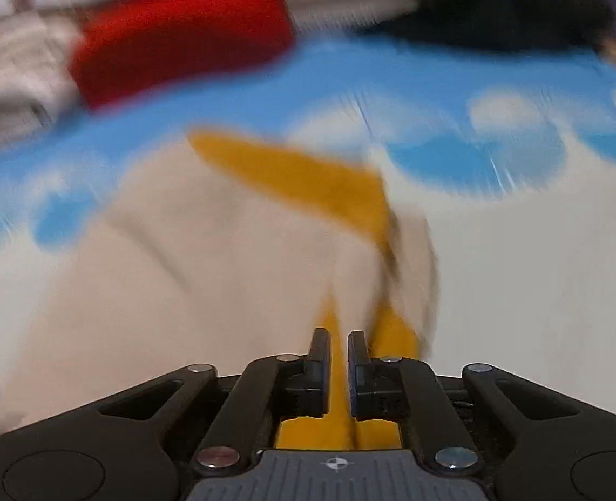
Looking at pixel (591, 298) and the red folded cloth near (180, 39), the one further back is the red folded cloth near (180, 39).
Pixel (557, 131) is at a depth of 50.7 cm.
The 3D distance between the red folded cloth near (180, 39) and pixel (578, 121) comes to 84.8 cm.
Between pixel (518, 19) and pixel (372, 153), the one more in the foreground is pixel (372, 153).
